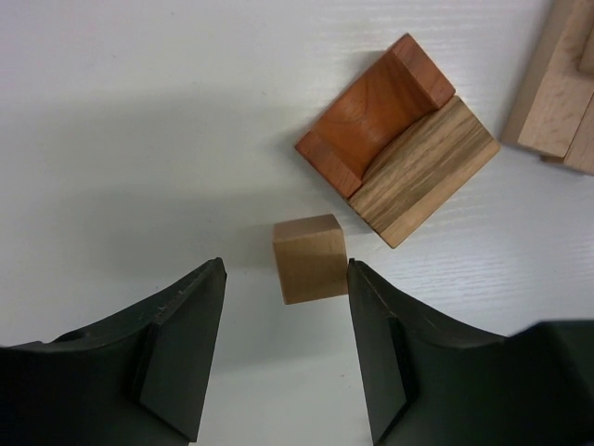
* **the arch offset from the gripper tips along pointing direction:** 54 mm
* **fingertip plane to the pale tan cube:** 6 mm
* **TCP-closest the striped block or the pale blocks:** the striped block
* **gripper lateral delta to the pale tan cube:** 11 mm right
